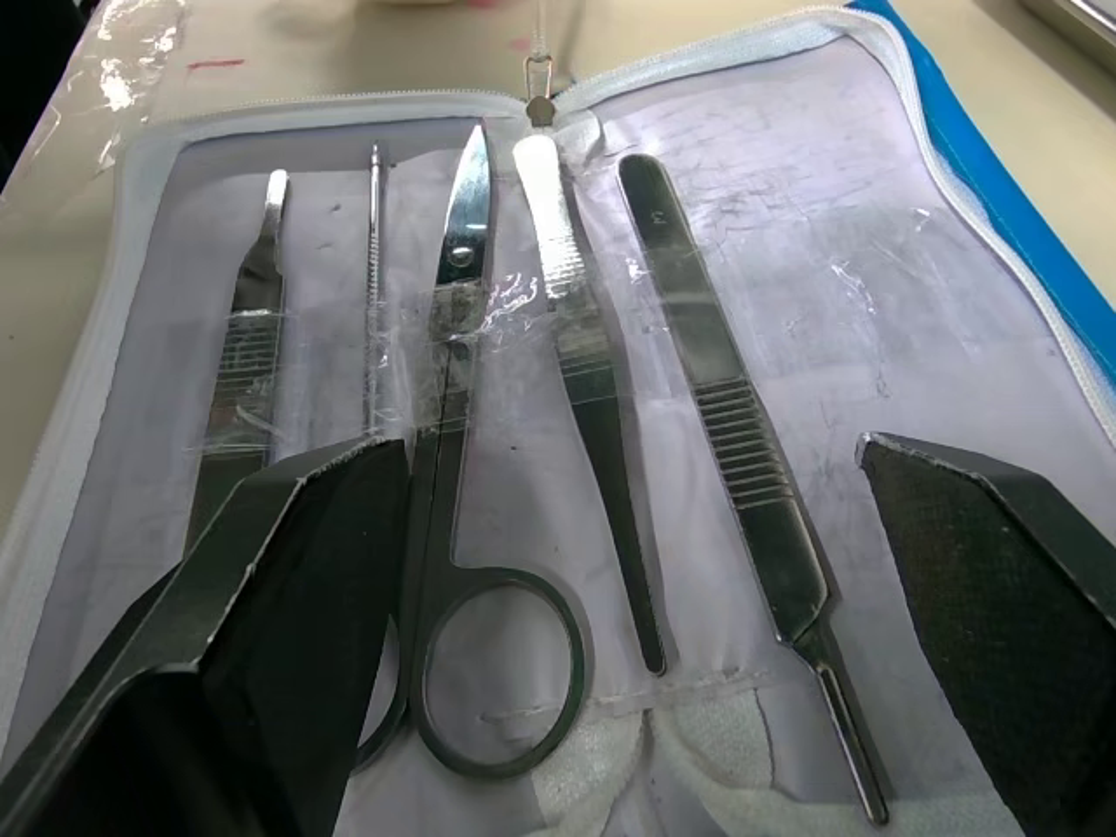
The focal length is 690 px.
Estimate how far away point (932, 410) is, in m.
0.107
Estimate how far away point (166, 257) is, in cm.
14.2
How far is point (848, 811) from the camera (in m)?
0.078
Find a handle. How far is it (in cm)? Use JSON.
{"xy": [471, 583], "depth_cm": 9.7}
